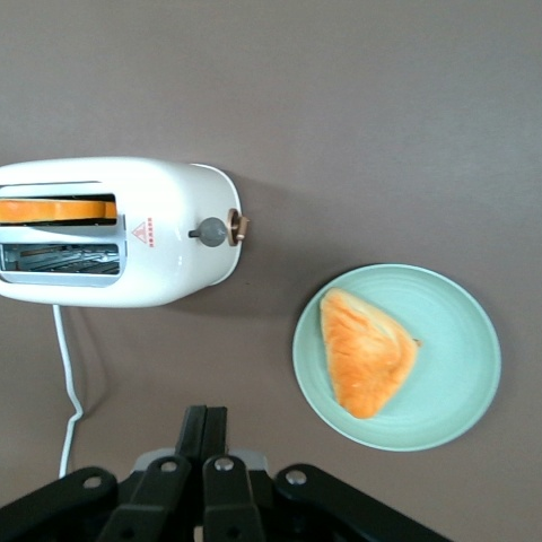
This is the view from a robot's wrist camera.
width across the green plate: 8.0 inches
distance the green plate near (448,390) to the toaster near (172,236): 12.7 inches
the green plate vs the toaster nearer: the toaster
